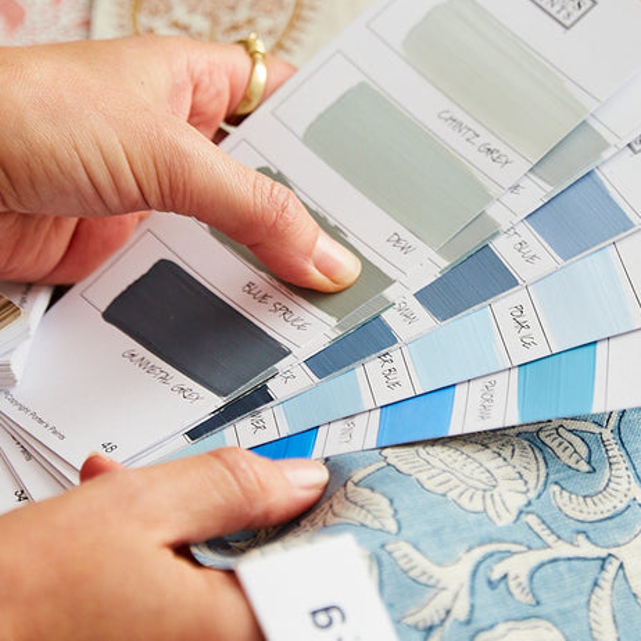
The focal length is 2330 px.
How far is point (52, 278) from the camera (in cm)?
65.2
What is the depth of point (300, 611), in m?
0.558
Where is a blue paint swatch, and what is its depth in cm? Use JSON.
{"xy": [193, 330], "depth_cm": 63.5}
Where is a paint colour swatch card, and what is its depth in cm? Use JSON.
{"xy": [361, 172], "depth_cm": 65.6}
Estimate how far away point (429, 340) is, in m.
0.623
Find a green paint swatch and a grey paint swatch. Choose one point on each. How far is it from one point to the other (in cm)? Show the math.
Green paint swatch: at (493, 77), depth ≈ 66.4 cm
Grey paint swatch: at (397, 164), depth ≈ 65.6 cm
Offset across the image ≈ 3.7 cm
Depth offset = 66.4 - 65.6 = 0.8 cm
Straight-line distance = √(offset across the image² + depth offset²) = √(3.7² + 0.8²) = 3.8 cm
